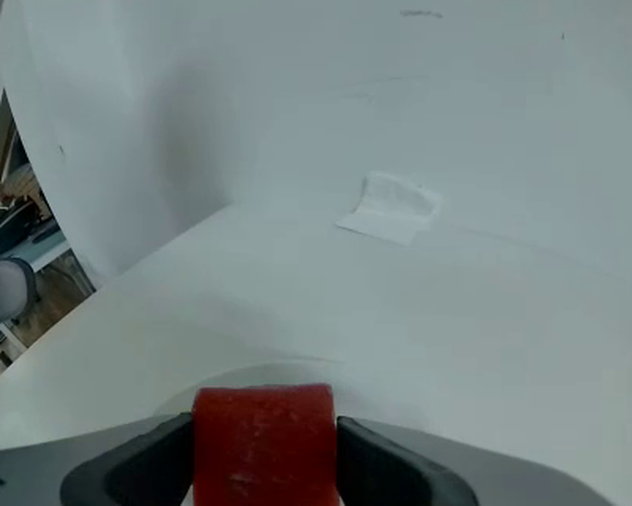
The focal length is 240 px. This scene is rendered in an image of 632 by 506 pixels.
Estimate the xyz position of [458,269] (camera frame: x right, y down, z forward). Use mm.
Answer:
(166, 14, 266)

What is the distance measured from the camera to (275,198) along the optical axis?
42.5 centimetres

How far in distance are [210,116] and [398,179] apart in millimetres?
329

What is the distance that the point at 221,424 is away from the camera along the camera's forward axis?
0.070 m

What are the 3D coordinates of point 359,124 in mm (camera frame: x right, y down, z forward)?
(62, -174, 318)

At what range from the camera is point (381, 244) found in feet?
1.016

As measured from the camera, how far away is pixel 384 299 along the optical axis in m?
0.227

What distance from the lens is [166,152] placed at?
45.6 cm

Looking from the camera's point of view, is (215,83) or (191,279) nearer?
(191,279)

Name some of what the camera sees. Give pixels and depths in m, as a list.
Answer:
- scrap (386,207): 0.358 m

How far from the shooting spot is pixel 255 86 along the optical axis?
0.333 meters

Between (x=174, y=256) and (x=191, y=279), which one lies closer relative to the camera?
(x=191, y=279)

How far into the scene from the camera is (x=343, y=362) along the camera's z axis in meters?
0.166

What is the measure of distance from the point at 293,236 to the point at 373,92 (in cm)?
21.8

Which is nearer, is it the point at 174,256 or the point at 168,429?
the point at 168,429

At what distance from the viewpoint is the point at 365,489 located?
0.183ft

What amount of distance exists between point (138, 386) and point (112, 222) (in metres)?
0.493

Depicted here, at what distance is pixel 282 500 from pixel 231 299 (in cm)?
19.0
